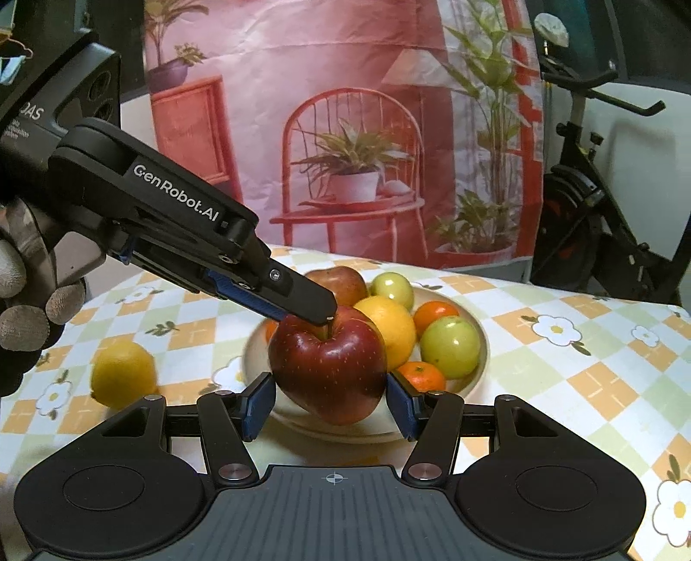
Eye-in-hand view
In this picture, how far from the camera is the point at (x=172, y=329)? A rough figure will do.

Roughly 348 mm

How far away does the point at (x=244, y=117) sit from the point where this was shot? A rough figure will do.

Roughly 728 mm

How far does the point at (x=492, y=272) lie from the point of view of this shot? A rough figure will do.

Roughly 1096 mm

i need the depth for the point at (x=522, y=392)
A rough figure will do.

Roughly 209 mm

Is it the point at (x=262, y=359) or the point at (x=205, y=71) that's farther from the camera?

The point at (x=205, y=71)

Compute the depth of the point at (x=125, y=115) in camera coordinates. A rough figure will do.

Roughly 877 mm

